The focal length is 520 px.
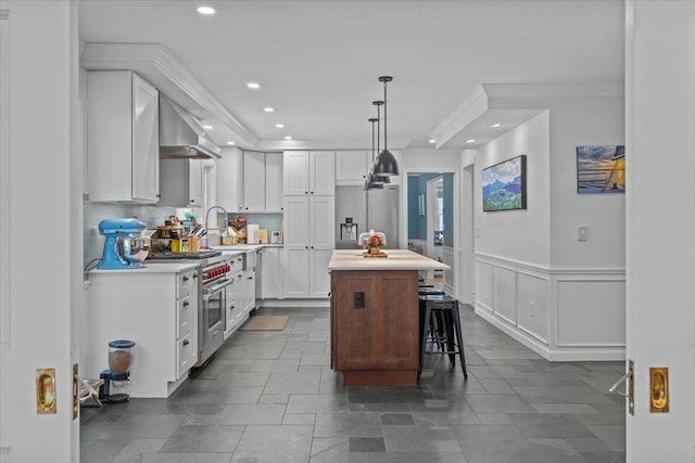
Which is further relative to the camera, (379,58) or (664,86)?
(379,58)

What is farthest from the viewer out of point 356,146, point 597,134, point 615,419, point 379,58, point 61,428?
point 356,146

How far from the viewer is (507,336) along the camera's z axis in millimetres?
5828

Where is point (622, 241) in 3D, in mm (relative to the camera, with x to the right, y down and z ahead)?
(2525, 90, 4793)

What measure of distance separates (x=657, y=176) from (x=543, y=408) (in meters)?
3.00

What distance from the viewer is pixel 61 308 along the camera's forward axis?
3.09 feet

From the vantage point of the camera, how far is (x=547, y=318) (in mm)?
4883

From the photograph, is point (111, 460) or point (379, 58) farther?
point (379, 58)

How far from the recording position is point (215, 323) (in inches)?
191

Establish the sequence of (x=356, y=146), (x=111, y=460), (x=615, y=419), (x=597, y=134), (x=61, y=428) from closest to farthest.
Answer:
(x=61, y=428) → (x=111, y=460) → (x=615, y=419) → (x=597, y=134) → (x=356, y=146)

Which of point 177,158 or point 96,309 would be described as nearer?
point 96,309

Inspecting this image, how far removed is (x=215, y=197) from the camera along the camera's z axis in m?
7.68

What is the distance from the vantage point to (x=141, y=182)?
4031 millimetres

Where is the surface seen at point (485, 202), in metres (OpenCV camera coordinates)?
(1.77, -0.38, 6.69)

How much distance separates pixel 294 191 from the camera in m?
7.85

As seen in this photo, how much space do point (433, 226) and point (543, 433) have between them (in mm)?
8336

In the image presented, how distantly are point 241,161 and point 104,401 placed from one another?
191 inches

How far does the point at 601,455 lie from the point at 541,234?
8.48 feet

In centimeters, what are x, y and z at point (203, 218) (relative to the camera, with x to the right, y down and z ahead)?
(-199, -18, 721)

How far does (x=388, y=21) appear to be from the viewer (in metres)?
3.30

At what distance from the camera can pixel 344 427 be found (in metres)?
3.19

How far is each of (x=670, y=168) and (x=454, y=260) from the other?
24.9ft

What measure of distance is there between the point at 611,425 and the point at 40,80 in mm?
3468
